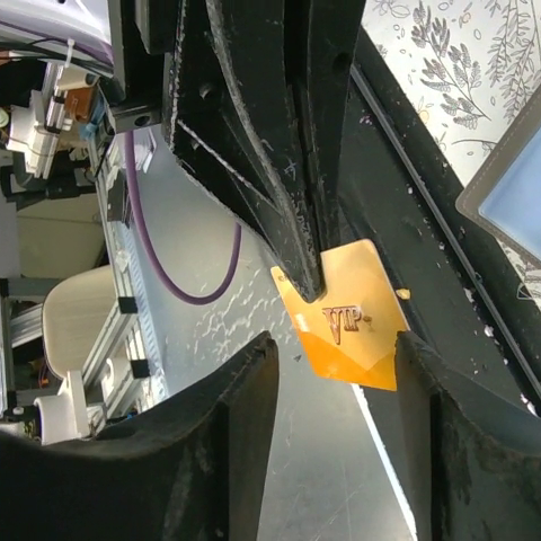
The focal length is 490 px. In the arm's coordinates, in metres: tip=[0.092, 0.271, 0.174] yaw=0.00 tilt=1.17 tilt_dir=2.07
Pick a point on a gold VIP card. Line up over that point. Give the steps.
Gold VIP card: at (349, 324)
Spot straight below the gripper: (376, 333)
Error right in the image ≈ -0.015 m
Error up in the image ≈ 0.003 m
Image right, in the arm's axes = (cos(yaw), sin(yaw)) = (cos(0.00), sin(0.00)) = (1.000, 0.000)
Image up, in the arm's axes = (-sin(yaw), cos(yaw)) = (0.000, 1.000)
Move = error right × image right + error up × image up = -0.015 × (1.000, 0.000) + 0.003 × (0.000, 1.000) = (-0.015, 0.003) m
Goal = tip + move = (0.092, 0.271) + (-0.015, 0.003) = (0.077, 0.274) m
Length of the move = √((-0.015)² + 0.003²) = 0.015 m
Lined up to begin with (within 0.02 m)? 0.015 < 0.02, so yes
